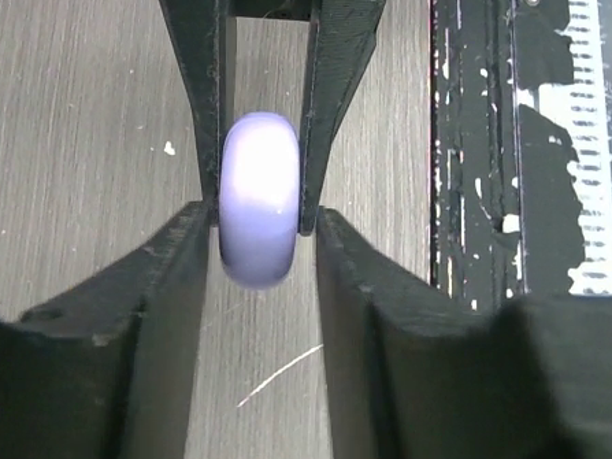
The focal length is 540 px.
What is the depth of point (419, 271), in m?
0.37
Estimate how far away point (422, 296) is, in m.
0.08
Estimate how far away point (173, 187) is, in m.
0.39
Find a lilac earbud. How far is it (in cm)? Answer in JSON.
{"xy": [259, 192], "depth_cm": 12.8}
